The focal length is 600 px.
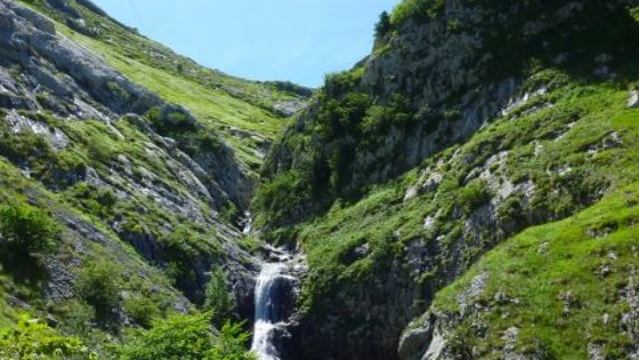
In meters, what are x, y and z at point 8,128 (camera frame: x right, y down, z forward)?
(-33.82, -5.57, 64.91)

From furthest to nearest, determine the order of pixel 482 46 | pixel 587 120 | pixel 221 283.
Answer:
pixel 482 46 > pixel 221 283 > pixel 587 120

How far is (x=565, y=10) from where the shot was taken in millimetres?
68948

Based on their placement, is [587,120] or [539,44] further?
[539,44]

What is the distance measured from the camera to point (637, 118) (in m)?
47.5

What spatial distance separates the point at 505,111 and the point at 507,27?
14.8 m

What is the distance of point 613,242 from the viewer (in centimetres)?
3672

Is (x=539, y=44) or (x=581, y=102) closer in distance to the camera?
(x=581, y=102)

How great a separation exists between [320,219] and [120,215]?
942 inches

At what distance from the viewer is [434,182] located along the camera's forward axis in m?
60.5

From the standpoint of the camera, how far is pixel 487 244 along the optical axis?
4774cm

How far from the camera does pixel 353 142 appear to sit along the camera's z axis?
79.0 m

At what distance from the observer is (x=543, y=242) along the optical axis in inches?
1615

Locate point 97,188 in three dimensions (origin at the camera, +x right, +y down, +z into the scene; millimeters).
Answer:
(-24530, 963, 66112)

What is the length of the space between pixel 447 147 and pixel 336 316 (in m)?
22.6

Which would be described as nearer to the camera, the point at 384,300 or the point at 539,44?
the point at 384,300

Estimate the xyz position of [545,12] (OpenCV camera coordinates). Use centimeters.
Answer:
(2638, -1953, 7068)

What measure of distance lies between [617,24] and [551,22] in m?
7.81

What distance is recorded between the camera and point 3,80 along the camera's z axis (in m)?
74.2

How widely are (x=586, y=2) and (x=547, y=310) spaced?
45.7 meters

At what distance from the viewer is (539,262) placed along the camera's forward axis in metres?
39.4

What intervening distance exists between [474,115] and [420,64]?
13820mm

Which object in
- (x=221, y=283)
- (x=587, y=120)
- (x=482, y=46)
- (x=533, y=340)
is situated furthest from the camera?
(x=482, y=46)
